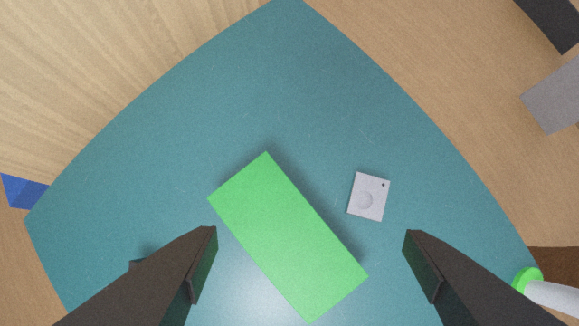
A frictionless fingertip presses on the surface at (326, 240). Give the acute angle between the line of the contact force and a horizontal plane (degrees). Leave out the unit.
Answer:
90
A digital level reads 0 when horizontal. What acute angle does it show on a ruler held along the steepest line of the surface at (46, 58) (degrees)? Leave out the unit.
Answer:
90
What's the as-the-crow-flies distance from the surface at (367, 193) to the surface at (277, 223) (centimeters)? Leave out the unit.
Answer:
15.2
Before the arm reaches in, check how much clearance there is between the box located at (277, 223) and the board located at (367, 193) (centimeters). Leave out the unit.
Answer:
3.8
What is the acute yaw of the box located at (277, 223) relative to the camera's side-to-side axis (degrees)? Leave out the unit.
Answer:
51
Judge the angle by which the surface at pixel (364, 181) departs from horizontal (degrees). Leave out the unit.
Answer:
0
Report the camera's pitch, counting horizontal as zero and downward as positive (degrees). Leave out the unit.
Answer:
77
